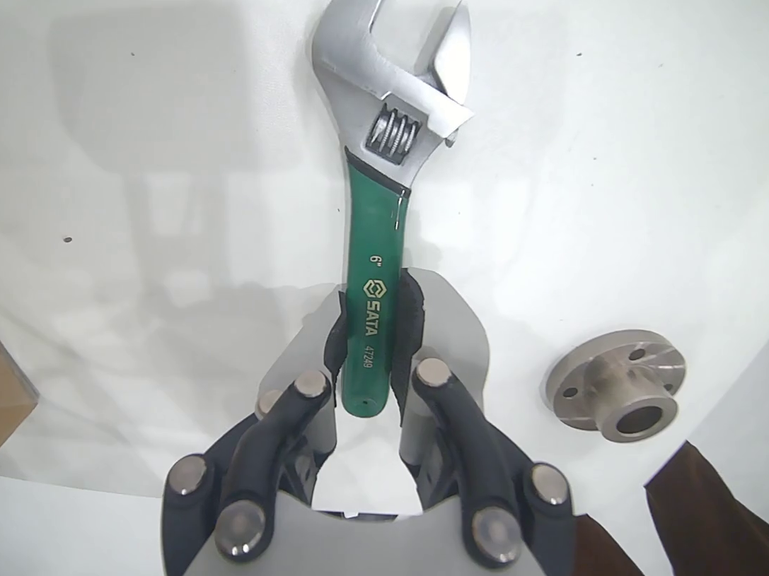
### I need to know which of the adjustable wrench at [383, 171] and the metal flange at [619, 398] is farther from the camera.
The more distant is the metal flange.

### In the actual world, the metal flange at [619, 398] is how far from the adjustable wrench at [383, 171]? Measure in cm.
Roughly 12.3 cm.

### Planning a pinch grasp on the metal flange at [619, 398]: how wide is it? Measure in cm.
Around 4.5 cm, I'd say.

